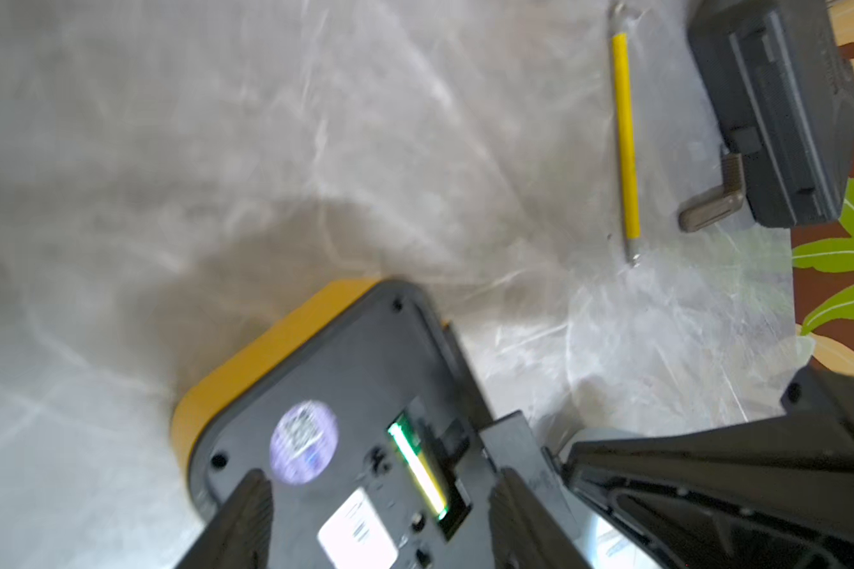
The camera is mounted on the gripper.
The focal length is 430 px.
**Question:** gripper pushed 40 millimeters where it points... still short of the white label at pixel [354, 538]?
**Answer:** no

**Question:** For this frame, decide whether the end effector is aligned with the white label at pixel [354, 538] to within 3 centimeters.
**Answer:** no

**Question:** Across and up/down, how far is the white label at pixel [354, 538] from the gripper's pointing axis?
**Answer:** left: 9 millimeters / down: 61 millimeters

